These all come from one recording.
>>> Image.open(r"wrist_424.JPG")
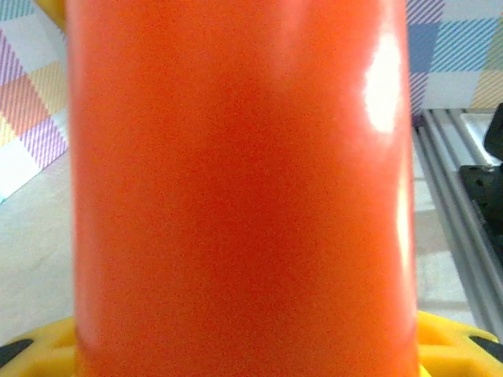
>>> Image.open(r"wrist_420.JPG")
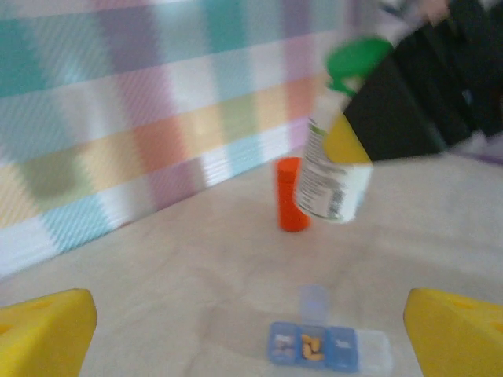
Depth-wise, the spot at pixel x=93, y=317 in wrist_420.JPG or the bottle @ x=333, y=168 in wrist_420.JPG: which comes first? spot at pixel x=93, y=317 in wrist_420.JPG
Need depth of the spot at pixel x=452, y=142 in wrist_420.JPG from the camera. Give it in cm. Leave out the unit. 15.1
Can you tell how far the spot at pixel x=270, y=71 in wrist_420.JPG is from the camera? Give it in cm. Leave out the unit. 65.4
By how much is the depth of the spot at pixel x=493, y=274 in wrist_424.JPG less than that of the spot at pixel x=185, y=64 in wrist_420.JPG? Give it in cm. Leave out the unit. 21.5
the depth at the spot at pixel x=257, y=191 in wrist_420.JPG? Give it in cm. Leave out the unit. 61.8
